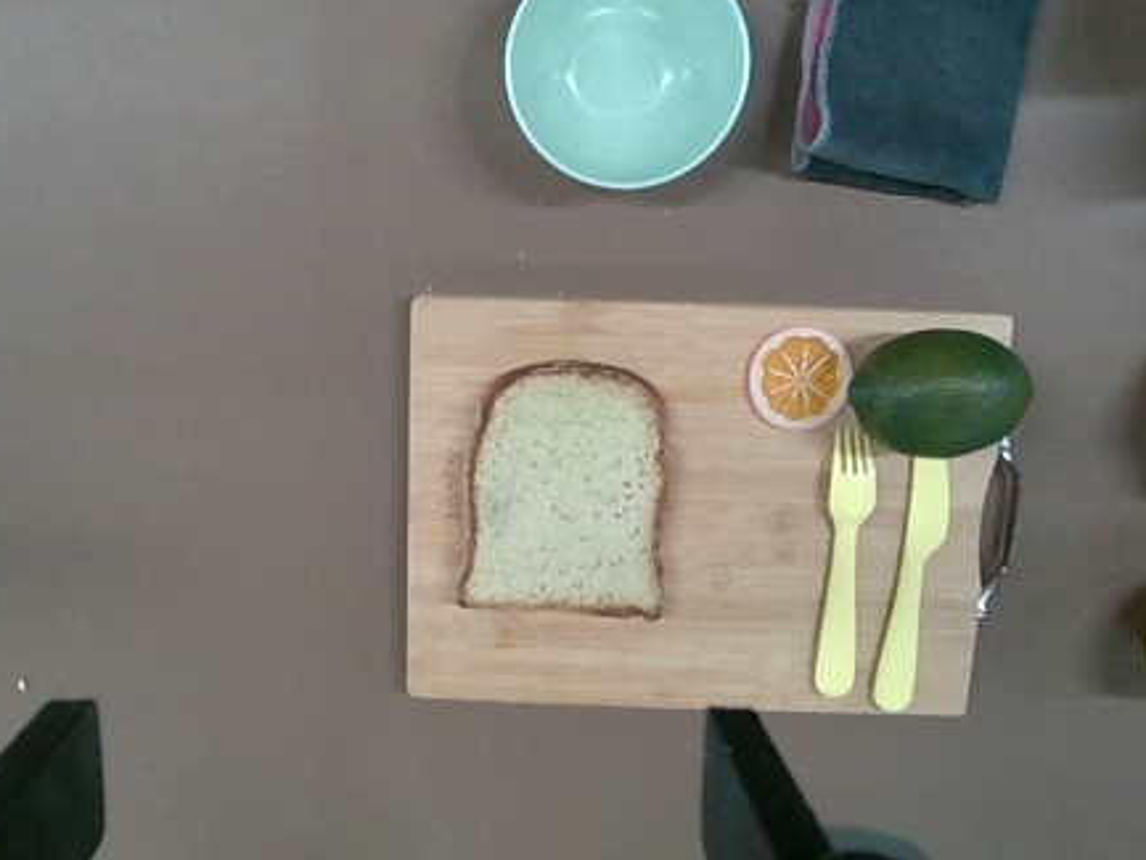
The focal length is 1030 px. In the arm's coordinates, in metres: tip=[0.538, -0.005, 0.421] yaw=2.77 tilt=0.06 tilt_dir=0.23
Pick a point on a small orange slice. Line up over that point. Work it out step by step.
Small orange slice: at (800, 369)
Spot straight below the gripper: (488, 356)
Offset right in the image ≈ 0.172 m
Offset up in the image ≈ -0.008 m
Image right, in the arm's axes = (cos(yaw), sin(yaw)) = (cos(2.77), sin(2.77)) = (-0.932, 0.363)
Image up, in the arm's axes = (-sin(yaw), cos(yaw)) = (-0.363, -0.932)
Move = offset right × image right + offset up × image up = 0.172 × (-0.932, 0.363) + (-0.008) × (-0.363, -0.932) = (-0.157, 0.070) m
Target = tip + move = (0.538, -0.005) + (-0.157, 0.070) = (0.381, 0.065) m
Distance to move = √((-0.157)² + 0.070²) = 0.172 m
Lined up before moving (within 0.02 m)? 0.172 ≥ 0.02, so no
